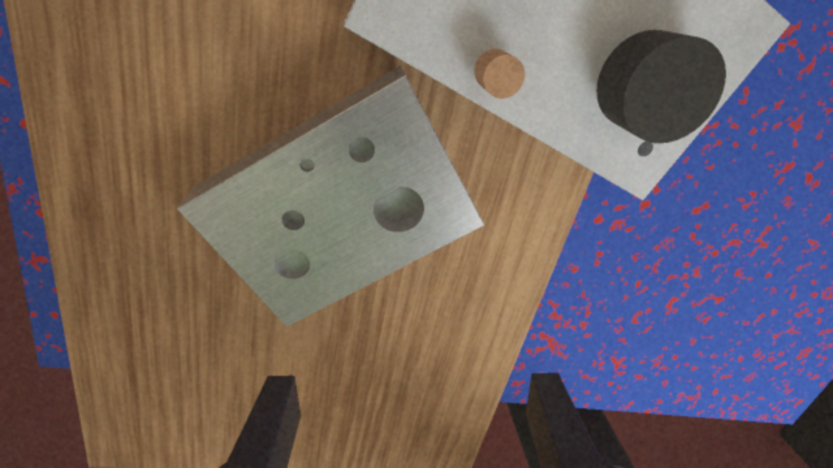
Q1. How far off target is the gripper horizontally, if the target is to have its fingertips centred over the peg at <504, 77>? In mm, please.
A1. Roughly 87 mm.

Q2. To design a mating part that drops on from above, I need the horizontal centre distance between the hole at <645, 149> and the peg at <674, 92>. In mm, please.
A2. Roughly 38 mm.

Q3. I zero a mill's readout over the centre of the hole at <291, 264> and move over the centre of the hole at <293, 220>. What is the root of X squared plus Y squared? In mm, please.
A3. Roughly 27 mm.

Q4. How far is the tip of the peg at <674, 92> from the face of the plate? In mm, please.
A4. Roughly 27 mm.

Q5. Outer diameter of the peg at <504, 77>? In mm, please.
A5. Roughly 19 mm.

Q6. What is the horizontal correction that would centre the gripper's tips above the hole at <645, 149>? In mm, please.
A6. Roughly 143 mm.

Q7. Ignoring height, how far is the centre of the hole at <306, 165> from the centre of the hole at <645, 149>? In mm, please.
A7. Roughly 179 mm.

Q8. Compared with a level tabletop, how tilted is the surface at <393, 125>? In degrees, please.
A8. Roughly 0 deg.

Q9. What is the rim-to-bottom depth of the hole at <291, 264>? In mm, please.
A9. Roughly 5 mm.

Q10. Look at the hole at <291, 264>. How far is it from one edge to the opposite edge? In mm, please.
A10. Roughly 19 mm.

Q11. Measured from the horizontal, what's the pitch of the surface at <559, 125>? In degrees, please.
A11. Roughly 0 deg.

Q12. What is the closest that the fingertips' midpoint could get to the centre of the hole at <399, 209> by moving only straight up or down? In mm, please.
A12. Roughly 6 mm.

